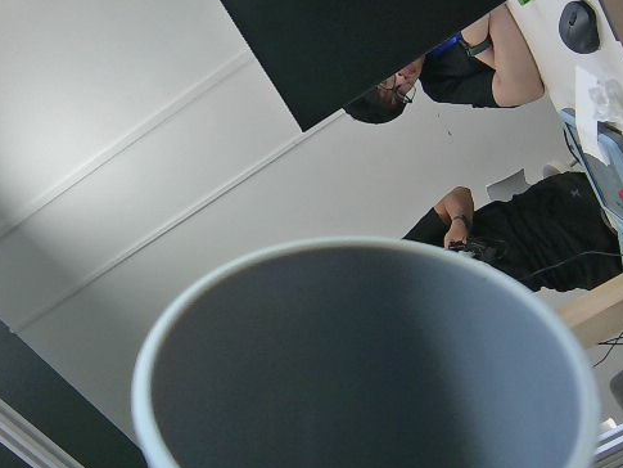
nearer of the spot at (522, 244) and the spot at (75, 193):
The spot at (522, 244)
3D distance between the spot at (16, 57) and the spot at (515, 374):
10 ft
the spot at (368, 151) to the spot at (35, 62) dist:
5 ft
the spot at (368, 151) or the spot at (522, 455) nearer camera:
The spot at (522, 455)
depth reading for the spot at (16, 57):
9 ft
shallower of the spot at (35, 62) and the spot at (515, 374):
The spot at (515, 374)
